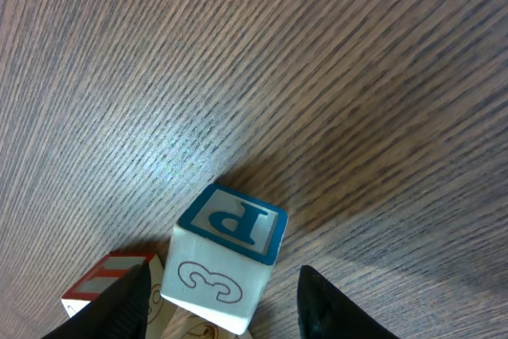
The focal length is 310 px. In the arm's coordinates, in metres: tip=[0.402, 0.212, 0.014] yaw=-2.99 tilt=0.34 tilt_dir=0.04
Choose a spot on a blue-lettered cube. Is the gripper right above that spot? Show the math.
Blue-lettered cube: at (228, 235)
Spot straight below the gripper: (223, 279)
Gap right in the image ≈ 0.003 m
Gap up in the image ≈ 0.018 m
Image right, in the arm's axes = (cos(yaw), sin(yaw)) = (cos(-2.99), sin(-2.99)) = (-0.989, -0.151)
Image up, in the arm's axes = (-sin(yaw), cos(yaw)) = (0.151, -0.989)
Move = gap right × image right + gap up × image up = 0.003 × (-0.989, -0.151) + 0.018 × (0.151, -0.989) = (0.000, -0.018) m
Goal = tip + move = (0.402, 0.212) + (0.000, -0.018) = (0.402, 0.194) m
Length of the move = √(0.000² + (-0.018)²) = 0.018 m
Lined up (within 0.02 m)? 0.018 < 0.02, so yes
